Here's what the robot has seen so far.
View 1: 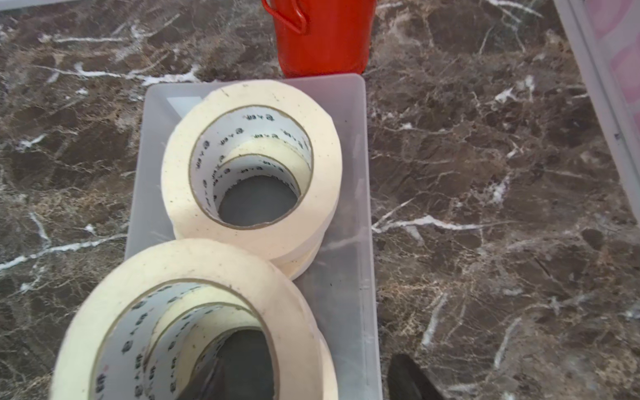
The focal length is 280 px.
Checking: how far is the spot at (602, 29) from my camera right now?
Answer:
14.2 inches
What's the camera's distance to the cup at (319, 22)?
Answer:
8.5 inches
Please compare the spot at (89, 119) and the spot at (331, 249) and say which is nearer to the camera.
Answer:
the spot at (331, 249)
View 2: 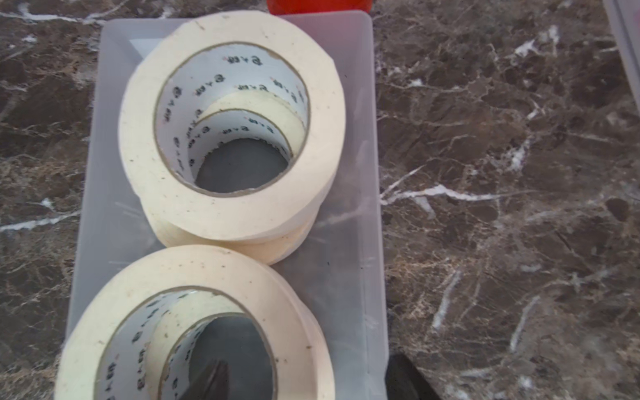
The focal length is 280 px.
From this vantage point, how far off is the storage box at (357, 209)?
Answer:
8.3 inches
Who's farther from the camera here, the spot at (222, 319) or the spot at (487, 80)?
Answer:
the spot at (487, 80)
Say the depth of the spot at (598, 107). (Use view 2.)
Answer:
9.5 inches
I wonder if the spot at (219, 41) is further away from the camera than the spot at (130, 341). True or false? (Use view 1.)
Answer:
true
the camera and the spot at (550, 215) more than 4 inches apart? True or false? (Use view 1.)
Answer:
true
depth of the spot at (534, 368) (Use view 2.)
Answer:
7.6 inches
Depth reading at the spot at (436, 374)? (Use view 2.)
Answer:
7.4 inches
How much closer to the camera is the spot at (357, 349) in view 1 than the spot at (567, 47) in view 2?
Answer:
1.6 inches
